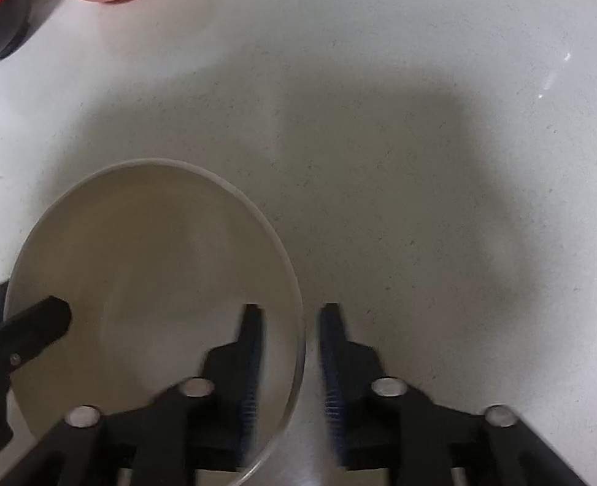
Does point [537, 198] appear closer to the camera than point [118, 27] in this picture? yes
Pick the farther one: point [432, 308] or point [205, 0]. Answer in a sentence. Looking at point [432, 308] and point [205, 0], the one further back is point [205, 0].
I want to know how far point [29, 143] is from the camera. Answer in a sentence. The distance between the lens and point [29, 143] is 21.2 centimeters.
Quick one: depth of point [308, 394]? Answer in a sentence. The camera is separated from point [308, 394] by 14.7 centimeters.
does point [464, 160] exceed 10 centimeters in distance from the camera yes
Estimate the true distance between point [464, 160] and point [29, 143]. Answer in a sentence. Between point [464, 160] and point [29, 143], the distance is 27.6 centimeters.
